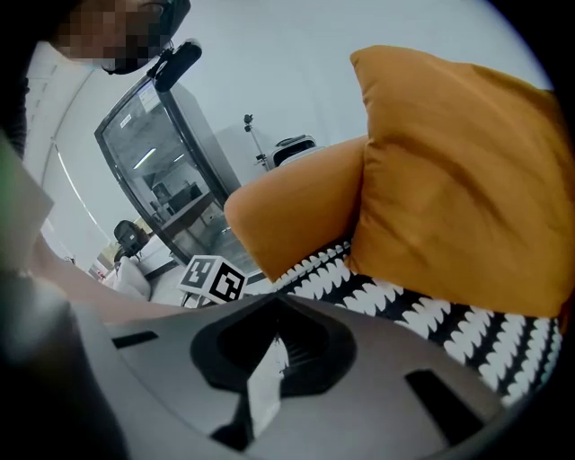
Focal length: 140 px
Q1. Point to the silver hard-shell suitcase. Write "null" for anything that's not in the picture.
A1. null

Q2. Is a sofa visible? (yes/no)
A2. Yes.

